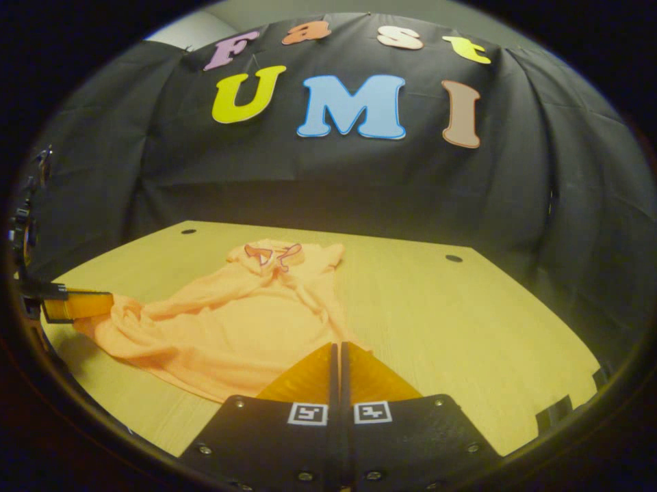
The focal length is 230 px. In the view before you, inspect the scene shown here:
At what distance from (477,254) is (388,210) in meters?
0.345

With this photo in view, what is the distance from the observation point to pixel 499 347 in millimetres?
203

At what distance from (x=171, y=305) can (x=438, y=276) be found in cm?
50.1

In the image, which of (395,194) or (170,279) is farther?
(395,194)

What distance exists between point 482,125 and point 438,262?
586 millimetres

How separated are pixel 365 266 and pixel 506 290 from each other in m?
0.338

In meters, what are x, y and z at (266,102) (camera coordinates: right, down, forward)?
(-0.220, -0.565, 0.578)

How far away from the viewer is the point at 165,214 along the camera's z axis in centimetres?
76.7

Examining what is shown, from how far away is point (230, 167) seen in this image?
2.275 ft

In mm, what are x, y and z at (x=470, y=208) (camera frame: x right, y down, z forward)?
(491, -154, 635)

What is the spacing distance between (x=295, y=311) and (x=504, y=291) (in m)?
0.437

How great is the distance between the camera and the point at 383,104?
0.552 meters

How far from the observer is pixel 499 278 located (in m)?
0.419

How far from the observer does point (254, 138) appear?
2.136ft

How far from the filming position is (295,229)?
74.9 centimetres

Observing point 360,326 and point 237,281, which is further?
point 237,281

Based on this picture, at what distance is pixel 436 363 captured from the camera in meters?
0.197

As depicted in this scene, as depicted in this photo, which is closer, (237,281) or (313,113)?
(237,281)

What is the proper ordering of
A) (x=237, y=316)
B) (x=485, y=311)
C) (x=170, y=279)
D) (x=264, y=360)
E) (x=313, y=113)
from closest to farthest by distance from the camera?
1. (x=264, y=360)
2. (x=237, y=316)
3. (x=485, y=311)
4. (x=170, y=279)
5. (x=313, y=113)

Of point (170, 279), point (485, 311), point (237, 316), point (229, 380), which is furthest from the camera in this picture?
point (170, 279)

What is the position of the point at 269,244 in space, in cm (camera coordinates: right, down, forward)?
(-13.1, -0.5, 48.0)

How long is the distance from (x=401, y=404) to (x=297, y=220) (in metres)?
0.711

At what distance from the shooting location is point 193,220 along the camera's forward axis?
0.783 m
